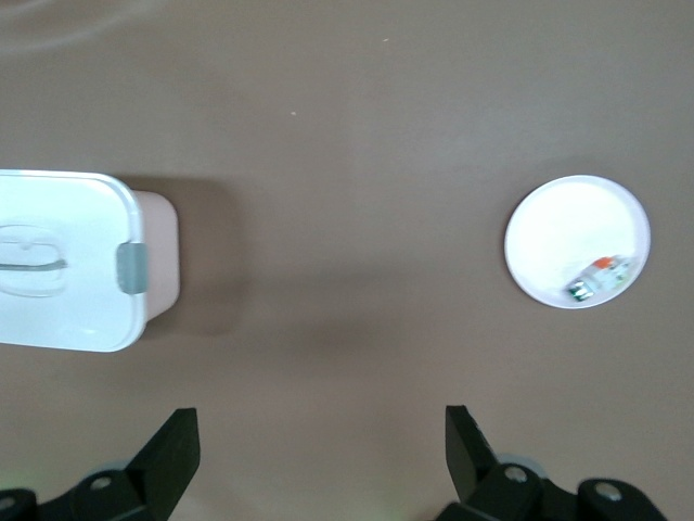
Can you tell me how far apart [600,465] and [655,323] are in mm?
231

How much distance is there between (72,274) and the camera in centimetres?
55.1

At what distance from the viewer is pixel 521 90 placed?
0.571 meters

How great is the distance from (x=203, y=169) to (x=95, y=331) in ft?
0.926

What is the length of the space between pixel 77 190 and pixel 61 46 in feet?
1.030

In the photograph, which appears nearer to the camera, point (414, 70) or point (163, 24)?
point (414, 70)

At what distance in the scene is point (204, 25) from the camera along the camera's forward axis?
62.7 centimetres

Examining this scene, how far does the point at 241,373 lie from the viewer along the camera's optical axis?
704 millimetres

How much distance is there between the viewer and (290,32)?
0.609 metres

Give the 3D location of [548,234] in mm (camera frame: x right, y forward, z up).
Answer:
(279, 588, 38)

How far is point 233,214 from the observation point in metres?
0.665

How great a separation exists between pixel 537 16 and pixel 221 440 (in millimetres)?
814

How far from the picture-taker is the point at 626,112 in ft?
1.817

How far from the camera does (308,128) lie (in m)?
0.625

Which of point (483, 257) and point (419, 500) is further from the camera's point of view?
point (419, 500)

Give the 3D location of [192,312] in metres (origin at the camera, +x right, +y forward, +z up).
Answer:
(-0.263, 0.702, -0.083)

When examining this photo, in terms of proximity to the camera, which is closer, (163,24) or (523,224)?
(523,224)

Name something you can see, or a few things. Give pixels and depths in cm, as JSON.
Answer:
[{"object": "pink plate", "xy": [564, 228], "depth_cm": 58.3}]
